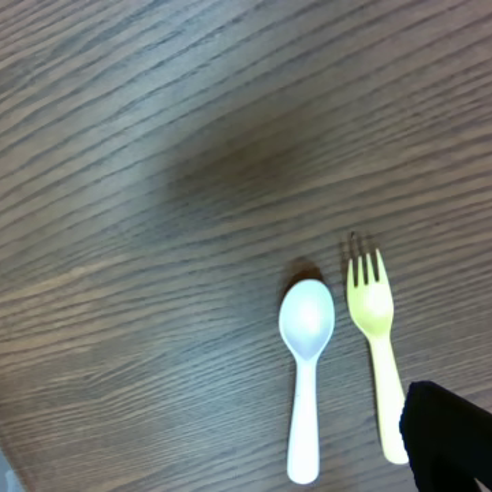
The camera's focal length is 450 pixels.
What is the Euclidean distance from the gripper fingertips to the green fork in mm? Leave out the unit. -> 195
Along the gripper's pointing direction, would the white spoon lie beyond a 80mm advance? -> Yes.
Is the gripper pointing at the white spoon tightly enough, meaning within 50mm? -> No.
